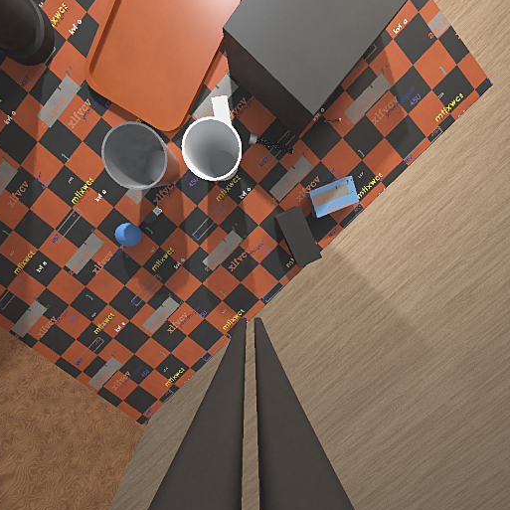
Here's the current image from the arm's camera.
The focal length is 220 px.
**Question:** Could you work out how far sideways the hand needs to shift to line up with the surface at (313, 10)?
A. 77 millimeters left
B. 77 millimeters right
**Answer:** B

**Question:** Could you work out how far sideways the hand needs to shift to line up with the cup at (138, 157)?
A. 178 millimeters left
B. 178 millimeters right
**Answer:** A

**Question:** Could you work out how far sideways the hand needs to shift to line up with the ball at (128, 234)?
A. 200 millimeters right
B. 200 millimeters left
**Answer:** B

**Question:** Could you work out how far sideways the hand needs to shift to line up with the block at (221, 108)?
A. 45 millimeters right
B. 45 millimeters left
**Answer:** B

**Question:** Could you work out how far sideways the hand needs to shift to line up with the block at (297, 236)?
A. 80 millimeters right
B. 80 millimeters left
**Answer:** A

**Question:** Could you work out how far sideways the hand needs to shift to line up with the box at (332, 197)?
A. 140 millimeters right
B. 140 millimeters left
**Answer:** A

